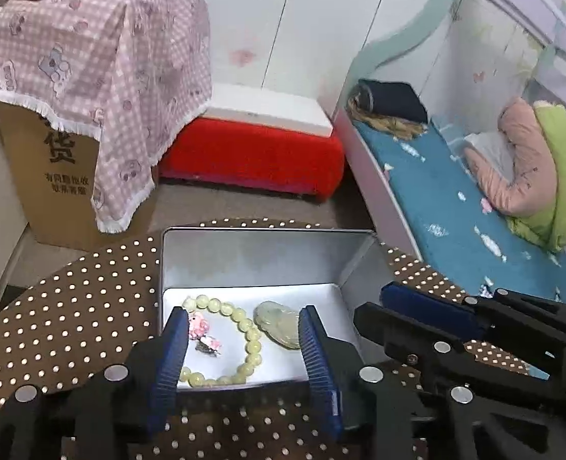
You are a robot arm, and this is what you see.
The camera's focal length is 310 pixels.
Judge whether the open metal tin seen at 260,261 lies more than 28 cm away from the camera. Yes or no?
No.

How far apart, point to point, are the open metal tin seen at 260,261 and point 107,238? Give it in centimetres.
~91.1 cm.

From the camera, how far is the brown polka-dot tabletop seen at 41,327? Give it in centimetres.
~16.4 cm.

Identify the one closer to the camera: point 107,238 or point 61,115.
Point 61,115.

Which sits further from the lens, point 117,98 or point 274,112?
Point 274,112.

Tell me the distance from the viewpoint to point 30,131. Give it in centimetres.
~62.2 cm.

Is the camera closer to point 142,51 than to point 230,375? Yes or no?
No.

